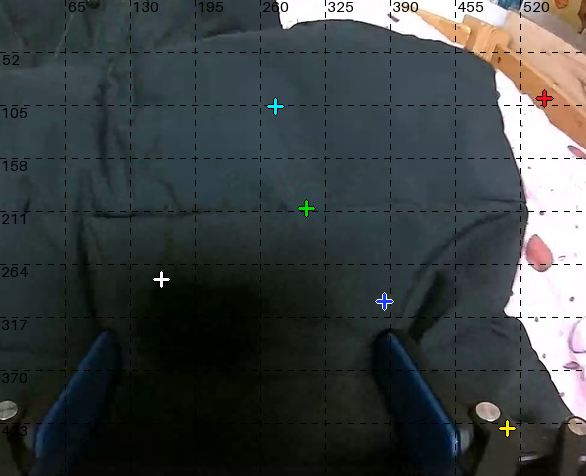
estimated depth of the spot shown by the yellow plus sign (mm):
68
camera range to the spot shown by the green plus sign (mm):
134
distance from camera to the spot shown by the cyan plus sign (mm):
146
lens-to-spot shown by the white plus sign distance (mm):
122
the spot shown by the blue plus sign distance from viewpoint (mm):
128
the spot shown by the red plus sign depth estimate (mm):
406
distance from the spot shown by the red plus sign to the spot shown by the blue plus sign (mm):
482
